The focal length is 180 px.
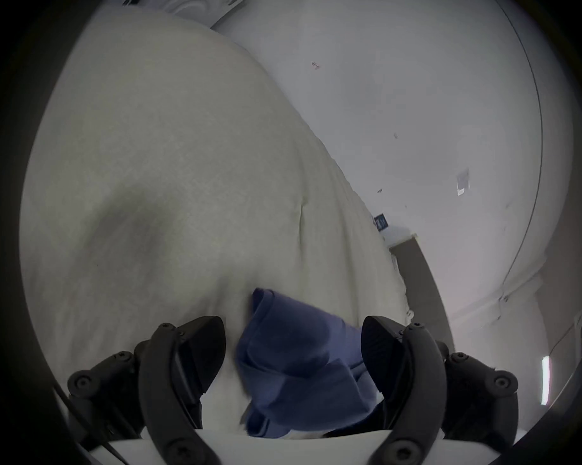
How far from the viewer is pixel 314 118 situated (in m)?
0.964

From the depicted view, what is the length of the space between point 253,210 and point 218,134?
0.312ft

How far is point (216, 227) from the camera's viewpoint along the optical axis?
121mm

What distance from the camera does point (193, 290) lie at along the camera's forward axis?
89mm

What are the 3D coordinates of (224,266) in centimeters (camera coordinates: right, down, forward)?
(-4.4, 2.3, 11.4)

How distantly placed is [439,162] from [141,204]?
5.409ft

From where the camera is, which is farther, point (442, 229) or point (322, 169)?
point (442, 229)

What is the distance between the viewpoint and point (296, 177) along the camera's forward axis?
294mm

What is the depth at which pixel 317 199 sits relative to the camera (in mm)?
337

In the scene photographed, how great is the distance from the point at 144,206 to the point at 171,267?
39 mm

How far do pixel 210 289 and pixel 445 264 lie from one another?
9.225 ft

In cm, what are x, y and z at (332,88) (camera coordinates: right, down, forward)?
(23.9, -85.1, 82.4)

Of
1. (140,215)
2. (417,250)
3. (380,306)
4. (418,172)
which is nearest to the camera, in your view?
(140,215)

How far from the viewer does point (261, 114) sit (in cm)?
29.8

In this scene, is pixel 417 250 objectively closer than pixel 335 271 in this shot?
No

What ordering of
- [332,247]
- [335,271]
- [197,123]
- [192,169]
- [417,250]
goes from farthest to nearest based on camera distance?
[417,250], [332,247], [335,271], [197,123], [192,169]

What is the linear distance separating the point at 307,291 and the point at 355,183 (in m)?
1.245

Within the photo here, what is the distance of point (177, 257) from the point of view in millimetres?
89

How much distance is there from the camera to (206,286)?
0.097m

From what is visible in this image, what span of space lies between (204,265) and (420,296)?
1.477 metres

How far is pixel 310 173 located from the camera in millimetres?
376

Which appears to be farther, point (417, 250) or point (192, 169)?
point (417, 250)

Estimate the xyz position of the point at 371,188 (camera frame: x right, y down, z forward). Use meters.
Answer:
(0.617, -0.342, 1.263)
